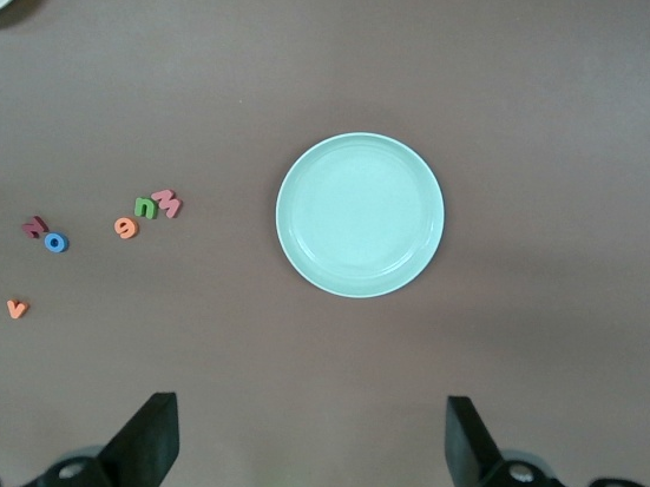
Prompt: What's the z-distance of the point at (x=518, y=7) from the camera?
Response: About 489mm.

Prompt: The point at (x=595, y=35) is it farther from camera than the point at (x=155, y=284)? Reply YES or NO.
Response: NO.

Prompt: what's the real distance the point at (x=634, y=465) to the point at (x=266, y=290)
Response: About 570mm.

Prompt: How far is the point at (x=155, y=284) to the point at (x=116, y=353)?
Response: About 119mm.

